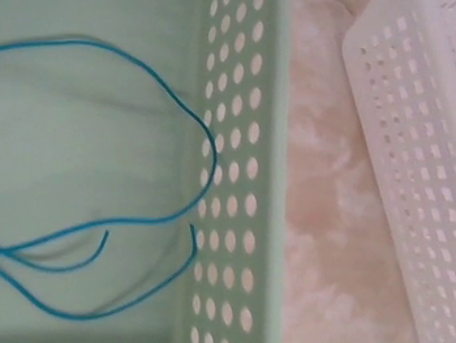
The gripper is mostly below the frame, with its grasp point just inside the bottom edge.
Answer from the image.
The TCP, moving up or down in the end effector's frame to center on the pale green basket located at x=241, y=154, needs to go 1.1 inches down.
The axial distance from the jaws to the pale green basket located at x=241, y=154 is 4.9 inches.
